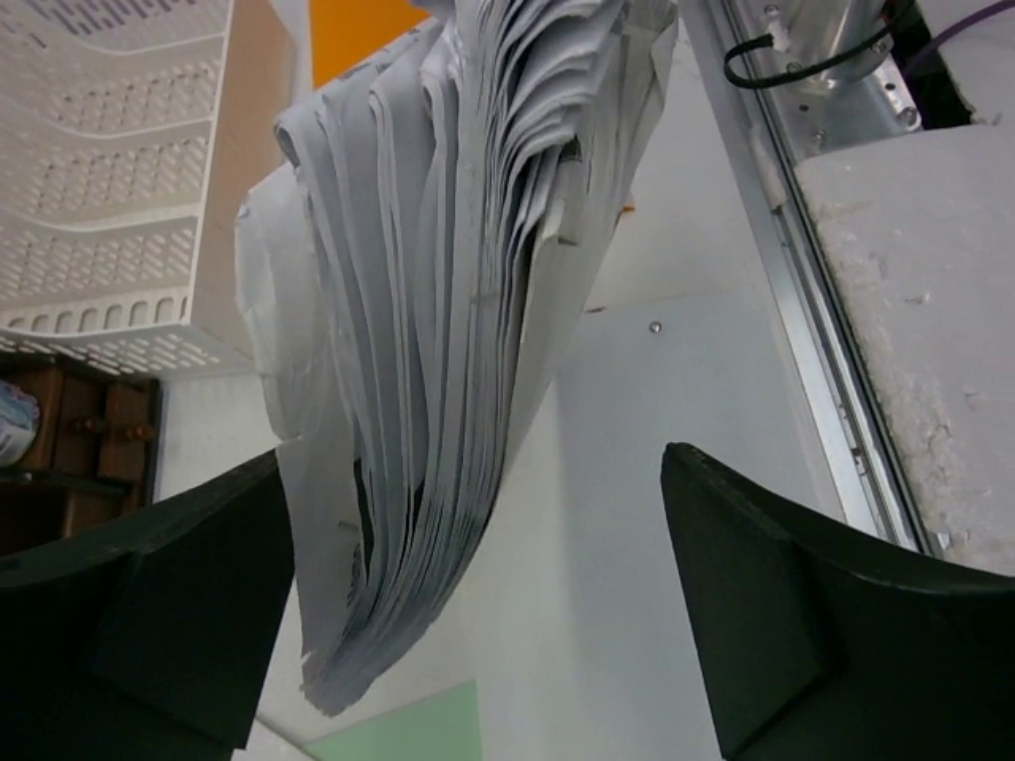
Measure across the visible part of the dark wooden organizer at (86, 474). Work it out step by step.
True size ≈ 8.3 cm
Edges: (26, 455), (156, 455)
Apparent size = 156 - 26 = 130 px
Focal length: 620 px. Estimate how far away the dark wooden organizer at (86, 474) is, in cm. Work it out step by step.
Distance = focal length × true size / apparent size = 620 × 8.3 / 130 = 39.6 cm
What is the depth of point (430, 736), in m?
0.36
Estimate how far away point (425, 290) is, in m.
0.10
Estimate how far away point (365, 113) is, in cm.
9.8
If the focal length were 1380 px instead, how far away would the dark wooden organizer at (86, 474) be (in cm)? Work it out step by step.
Distance = focal length × true size / apparent size = 1380 × 8.3 / 130 = 88.1 cm
